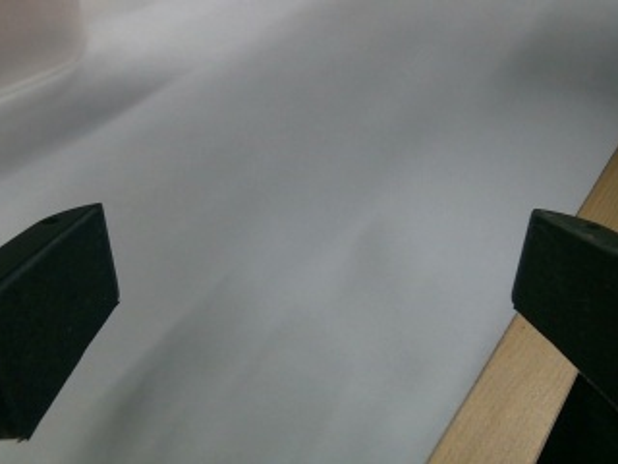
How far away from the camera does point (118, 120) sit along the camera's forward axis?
16.6 cm

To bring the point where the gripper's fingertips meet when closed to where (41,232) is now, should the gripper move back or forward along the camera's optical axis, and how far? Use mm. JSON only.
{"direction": "back", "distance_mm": 45}

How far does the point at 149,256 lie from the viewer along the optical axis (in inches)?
5.42

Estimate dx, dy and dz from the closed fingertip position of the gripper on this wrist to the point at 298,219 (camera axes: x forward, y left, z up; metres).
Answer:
(0.043, 0.008, 0.007)

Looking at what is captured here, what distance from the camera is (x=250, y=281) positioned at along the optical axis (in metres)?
0.139

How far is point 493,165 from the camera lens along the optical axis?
0.613 feet

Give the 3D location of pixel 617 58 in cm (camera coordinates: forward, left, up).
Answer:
(24.6, -17.4, 9.8)

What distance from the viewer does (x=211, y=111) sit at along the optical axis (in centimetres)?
17.7

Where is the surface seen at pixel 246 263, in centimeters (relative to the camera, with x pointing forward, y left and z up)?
(14.2, 2.2, -1.1)

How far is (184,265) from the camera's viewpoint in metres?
0.138

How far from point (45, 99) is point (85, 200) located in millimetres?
55

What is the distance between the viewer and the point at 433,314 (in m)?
0.145

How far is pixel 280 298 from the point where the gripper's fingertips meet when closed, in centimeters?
3.5

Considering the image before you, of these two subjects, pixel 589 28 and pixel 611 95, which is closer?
pixel 611 95

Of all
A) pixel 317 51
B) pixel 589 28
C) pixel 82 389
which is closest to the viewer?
pixel 82 389

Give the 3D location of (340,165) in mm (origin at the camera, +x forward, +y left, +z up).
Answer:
(173, -13, 27)

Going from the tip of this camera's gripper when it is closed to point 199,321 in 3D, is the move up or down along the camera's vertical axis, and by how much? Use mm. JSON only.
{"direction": "down", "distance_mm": 26}

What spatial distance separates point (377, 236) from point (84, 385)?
0.351 ft

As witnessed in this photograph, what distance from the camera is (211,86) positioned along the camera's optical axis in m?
0.185

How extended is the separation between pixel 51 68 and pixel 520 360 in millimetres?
214

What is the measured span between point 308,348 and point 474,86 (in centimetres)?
16.1

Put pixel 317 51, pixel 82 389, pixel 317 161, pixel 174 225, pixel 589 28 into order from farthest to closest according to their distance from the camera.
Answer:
pixel 589 28 → pixel 317 51 → pixel 317 161 → pixel 174 225 → pixel 82 389

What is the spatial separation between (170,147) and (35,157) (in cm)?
4.9

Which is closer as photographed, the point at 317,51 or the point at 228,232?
the point at 228,232

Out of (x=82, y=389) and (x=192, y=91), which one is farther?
(x=192, y=91)

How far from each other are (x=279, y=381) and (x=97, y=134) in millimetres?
117

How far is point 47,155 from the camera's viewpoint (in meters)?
0.151
